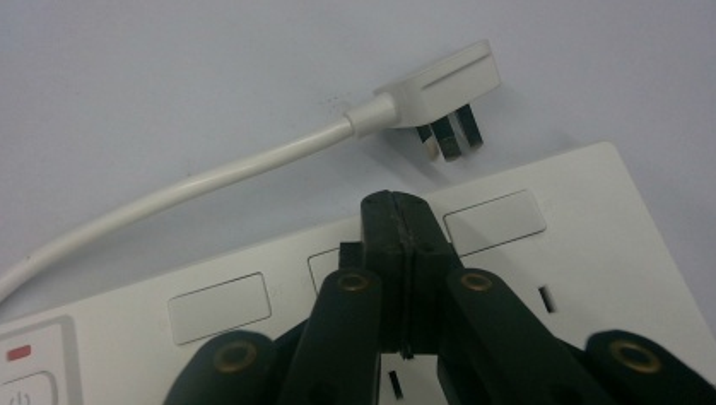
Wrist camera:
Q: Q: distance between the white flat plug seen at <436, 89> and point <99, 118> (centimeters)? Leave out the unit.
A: 13.9
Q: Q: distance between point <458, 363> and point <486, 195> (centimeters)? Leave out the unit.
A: 6.2
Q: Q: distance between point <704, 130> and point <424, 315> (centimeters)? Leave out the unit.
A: 15.1
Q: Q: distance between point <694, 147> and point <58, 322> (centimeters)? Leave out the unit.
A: 23.2
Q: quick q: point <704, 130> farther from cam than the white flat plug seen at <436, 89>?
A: Yep
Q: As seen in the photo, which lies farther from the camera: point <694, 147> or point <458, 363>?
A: point <694, 147>
